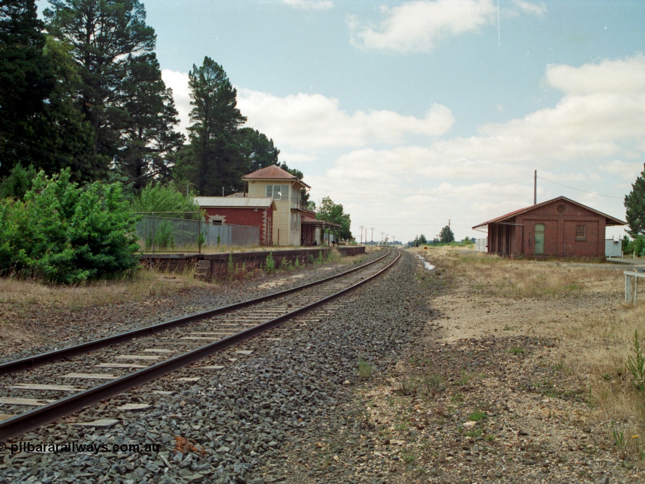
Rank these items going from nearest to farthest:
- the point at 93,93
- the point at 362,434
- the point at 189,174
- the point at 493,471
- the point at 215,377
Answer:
the point at 493,471 < the point at 362,434 < the point at 215,377 < the point at 93,93 < the point at 189,174

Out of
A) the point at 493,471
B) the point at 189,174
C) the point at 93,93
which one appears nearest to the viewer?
the point at 493,471

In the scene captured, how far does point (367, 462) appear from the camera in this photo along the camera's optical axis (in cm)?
419

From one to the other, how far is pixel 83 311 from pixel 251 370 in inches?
252

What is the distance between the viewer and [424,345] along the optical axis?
888 centimetres

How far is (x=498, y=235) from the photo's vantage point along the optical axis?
1818 inches

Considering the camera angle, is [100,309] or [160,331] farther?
[100,309]

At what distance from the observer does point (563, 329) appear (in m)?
9.03

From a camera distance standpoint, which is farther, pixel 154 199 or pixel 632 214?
pixel 632 214

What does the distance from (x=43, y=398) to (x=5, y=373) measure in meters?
1.38

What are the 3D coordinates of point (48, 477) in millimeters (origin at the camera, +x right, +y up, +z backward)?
(-1826, -1569, -3413)

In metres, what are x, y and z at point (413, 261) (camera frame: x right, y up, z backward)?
(7.38, -1.62, -41.22)

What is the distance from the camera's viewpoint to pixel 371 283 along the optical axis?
65.7 feet

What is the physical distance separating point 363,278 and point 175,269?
26.4ft

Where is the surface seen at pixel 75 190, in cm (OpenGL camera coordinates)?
(-684, 143, -1415)

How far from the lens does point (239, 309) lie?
12089mm

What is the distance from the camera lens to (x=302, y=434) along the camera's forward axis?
4.78 metres

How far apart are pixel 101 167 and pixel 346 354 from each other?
3682 centimetres

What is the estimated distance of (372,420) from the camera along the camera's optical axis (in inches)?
201

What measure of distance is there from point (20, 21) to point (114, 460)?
112 ft

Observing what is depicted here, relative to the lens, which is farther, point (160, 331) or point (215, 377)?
point (160, 331)

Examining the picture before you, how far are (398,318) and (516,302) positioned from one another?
4.07 metres

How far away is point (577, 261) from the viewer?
3453 centimetres
